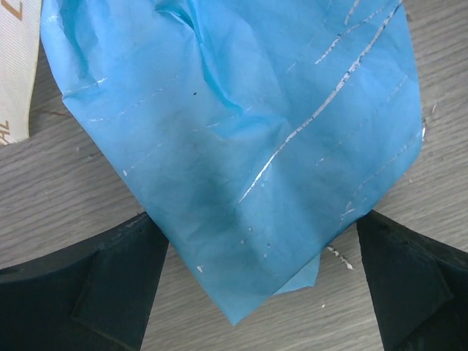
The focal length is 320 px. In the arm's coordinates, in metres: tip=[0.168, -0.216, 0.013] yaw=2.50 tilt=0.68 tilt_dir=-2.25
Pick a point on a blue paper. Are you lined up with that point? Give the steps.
Blue paper: pixel (240, 100)
Spot straight below the gripper: (262, 215)
Error right in the picture ≈ -0.008 m
Error up in the picture ≈ 0.051 m
Picture right, in the arm's axes = (cos(yaw), sin(yaw)) = (cos(2.50), sin(2.50)) = (-0.801, 0.598)
Picture up, in the arm's axes = (-sin(yaw), cos(yaw)) = (-0.598, -0.801)
Move = error right × picture right + error up × picture up = -0.008 × (-0.801, 0.598) + 0.051 × (-0.598, -0.801) = (-0.024, -0.046) m
New position = tip + move = (0.168, -0.216) + (-0.024, -0.046) = (0.144, -0.262) m
Length of the move = √((-0.024)² + (-0.046)²) = 0.052 m
Lined up (within 0.02 m)? 0.052 ≥ 0.02, so no
